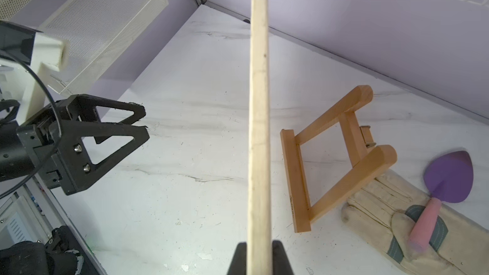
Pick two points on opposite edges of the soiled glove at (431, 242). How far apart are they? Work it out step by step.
Physical span ≈ 13.5 cm
Edges: (410, 274), (453, 211)
Span in the image = sqrt((453 - 410)^2 + (274 - 211)^2) = 76 px
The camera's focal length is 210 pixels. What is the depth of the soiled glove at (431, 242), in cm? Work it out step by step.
Distance from the camera = focal length * physical span / span in the image = 210 * 13.5 / 76 = 37.3 cm
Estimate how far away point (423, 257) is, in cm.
35.8
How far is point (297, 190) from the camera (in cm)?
40.6
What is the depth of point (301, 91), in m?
0.54
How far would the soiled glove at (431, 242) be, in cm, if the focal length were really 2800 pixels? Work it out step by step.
Distance from the camera = focal length * physical span / span in the image = 2800 * 13.5 / 76 = 497.4 cm
